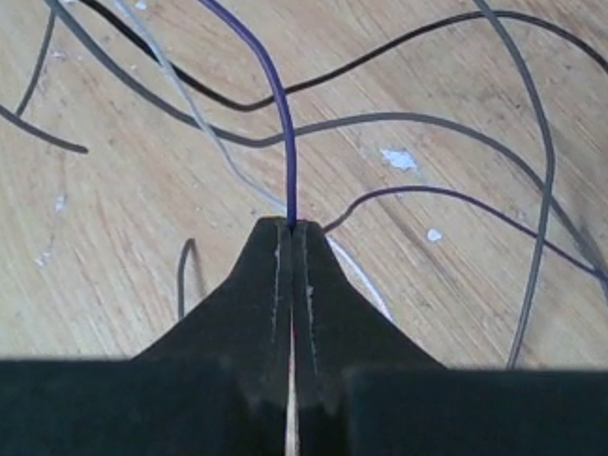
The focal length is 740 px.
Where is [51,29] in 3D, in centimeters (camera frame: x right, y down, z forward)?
(-13.4, -10.6, 38.3)

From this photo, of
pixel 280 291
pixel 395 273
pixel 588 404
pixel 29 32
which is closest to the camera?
pixel 588 404

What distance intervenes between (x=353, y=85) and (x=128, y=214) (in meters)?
0.121

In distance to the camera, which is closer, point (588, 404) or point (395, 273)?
point (588, 404)

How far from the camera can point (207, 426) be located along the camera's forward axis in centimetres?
4.0

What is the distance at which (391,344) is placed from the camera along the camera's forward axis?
8.5 centimetres

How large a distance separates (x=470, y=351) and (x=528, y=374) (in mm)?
260

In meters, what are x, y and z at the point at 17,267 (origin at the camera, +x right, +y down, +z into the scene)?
(-0.138, 0.019, 0.361)

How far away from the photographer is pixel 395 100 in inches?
12.35

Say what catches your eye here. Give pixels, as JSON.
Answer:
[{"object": "purple strand", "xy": [252, 40]}]

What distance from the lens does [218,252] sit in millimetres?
328

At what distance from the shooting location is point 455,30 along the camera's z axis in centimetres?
31.0

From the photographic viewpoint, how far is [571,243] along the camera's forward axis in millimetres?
280

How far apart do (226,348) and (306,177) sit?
24.0 centimetres

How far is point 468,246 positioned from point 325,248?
178 millimetres

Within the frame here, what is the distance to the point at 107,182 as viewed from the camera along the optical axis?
354 mm

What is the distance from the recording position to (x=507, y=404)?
3.3 centimetres

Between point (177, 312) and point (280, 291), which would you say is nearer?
point (280, 291)
